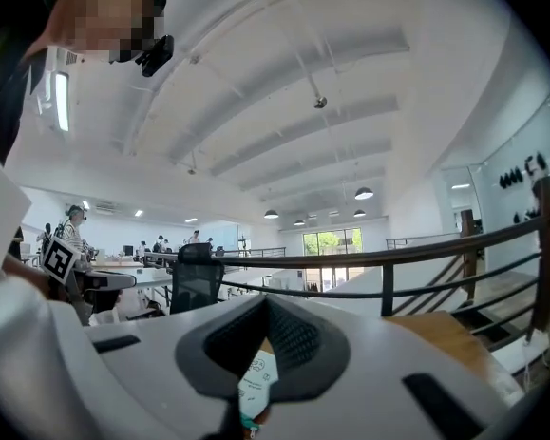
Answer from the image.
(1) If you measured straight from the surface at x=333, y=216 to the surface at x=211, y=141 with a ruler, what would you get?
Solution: About 5.21 metres.
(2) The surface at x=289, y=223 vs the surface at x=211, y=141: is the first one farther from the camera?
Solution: Yes.
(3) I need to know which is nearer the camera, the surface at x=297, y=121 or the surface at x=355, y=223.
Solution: The surface at x=297, y=121 sits closer.
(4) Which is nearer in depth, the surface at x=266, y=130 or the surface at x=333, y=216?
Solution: The surface at x=266, y=130 is nearer.
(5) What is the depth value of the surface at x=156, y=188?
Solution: It's roughly 3.17 metres from the lens.
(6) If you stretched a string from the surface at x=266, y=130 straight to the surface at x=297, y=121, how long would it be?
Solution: It comes to 0.77 metres.
